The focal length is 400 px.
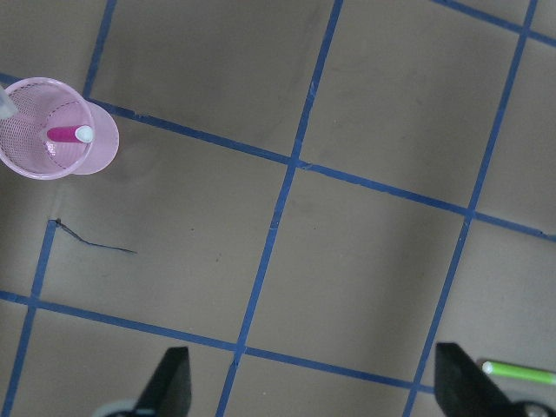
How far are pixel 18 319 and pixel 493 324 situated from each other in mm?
589

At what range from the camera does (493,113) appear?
50.8cm

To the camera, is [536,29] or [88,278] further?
[536,29]

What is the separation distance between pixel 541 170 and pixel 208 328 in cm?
47.0

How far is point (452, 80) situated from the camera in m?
0.50

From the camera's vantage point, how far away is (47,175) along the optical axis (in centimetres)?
36.1

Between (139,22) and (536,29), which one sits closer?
(139,22)

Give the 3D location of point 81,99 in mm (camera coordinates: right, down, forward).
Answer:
(-177, -97, 360)

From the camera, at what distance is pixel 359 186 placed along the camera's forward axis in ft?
1.63

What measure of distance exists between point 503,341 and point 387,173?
0.916 feet

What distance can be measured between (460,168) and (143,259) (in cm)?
40.5

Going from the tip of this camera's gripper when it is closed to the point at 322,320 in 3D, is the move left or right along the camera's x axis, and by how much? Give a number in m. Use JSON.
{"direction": "right", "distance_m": 0.042}

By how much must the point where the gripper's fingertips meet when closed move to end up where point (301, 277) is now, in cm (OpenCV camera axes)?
(1.4, 2.8, 33.9)

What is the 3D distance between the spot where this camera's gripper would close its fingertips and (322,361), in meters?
0.38

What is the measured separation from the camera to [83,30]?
44.5 centimetres

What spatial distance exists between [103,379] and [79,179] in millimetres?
239

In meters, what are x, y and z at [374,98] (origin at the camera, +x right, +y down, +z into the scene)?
(0.115, -0.133, 0.489)

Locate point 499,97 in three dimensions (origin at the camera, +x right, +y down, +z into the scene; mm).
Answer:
(276, -140, 507)

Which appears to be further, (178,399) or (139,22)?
(139,22)

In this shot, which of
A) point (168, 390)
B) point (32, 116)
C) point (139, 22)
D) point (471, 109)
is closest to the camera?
point (168, 390)

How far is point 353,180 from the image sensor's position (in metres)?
0.49

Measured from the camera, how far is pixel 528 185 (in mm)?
522

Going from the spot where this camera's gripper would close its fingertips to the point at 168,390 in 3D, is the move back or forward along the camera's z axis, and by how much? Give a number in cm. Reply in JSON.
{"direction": "back", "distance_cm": 4.1}

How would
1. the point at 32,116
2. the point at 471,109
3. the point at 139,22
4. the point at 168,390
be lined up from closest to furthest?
the point at 168,390
the point at 32,116
the point at 139,22
the point at 471,109

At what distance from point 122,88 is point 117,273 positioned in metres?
0.21

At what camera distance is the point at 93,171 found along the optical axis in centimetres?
45.3

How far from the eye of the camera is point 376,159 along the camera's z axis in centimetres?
49.6
